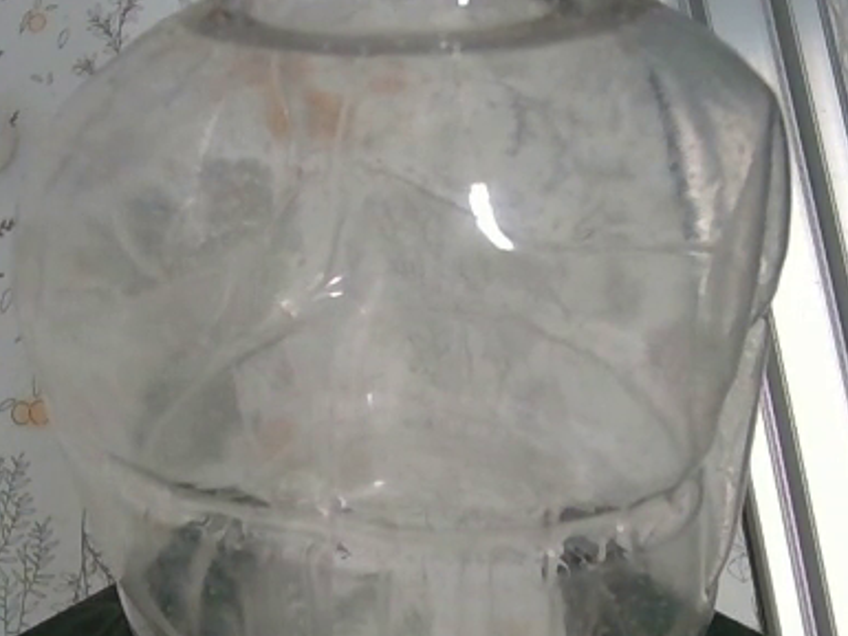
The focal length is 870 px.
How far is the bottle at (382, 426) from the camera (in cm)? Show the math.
Real size ≈ 26.2 cm
Edge pixels: (58, 426), (749, 426)
Size in the image = 749 - 58 = 691 px
Depth = focal length · real size / size in the image = 870 · 26.2 / 691 = 33.0 cm
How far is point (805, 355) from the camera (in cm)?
30.8
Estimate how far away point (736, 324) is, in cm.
32.2
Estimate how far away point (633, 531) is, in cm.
30.8
